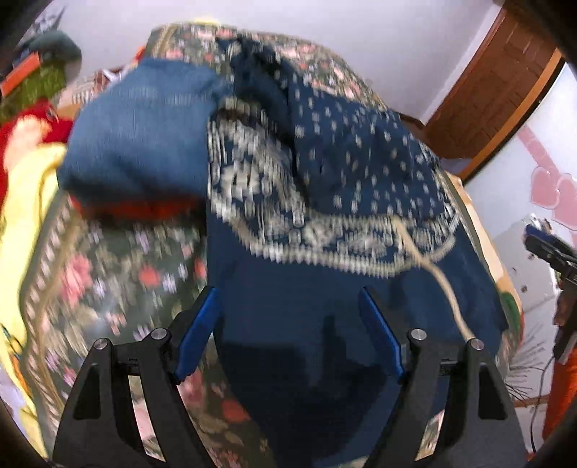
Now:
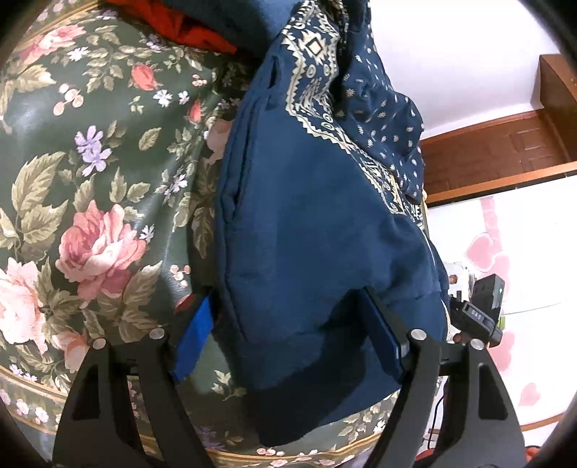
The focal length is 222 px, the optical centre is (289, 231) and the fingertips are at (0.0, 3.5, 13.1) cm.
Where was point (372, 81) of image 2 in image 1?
[326, 140]
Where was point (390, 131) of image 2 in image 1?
[376, 168]
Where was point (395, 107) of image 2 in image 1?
[363, 149]
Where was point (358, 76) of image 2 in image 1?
[309, 149]
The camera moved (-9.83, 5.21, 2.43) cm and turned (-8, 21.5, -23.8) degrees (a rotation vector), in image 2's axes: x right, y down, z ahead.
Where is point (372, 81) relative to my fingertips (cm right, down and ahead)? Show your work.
Match in image 1: (326, 140)
Lens distortion: too large to triangulate
Depth by eye ≈ 19.8 cm
Right of the camera ≈ 9.5 cm
Down from the camera ≈ -17.3 cm
Offset = (right, down, depth) − fingertips = (9.5, -17.3, 19.8) − (0.0, 3.5, 13.1) = (9.5, -20.8, 6.7) cm
Between the fingers? no
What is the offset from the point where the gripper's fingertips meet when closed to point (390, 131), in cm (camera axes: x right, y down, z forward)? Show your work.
Match in image 1: (376, 168)
Lens distortion: too large to triangulate
Depth by eye ≈ 25.8 cm
Right of the camera ≈ 13.7 cm
Down from the camera ≈ -13.6 cm
Offset = (right, down, depth) − fingertips = (13.7, -13.6, 25.8) − (0.0, 3.5, 13.1) = (13.7, -17.1, 12.7) cm
Between the fingers? no
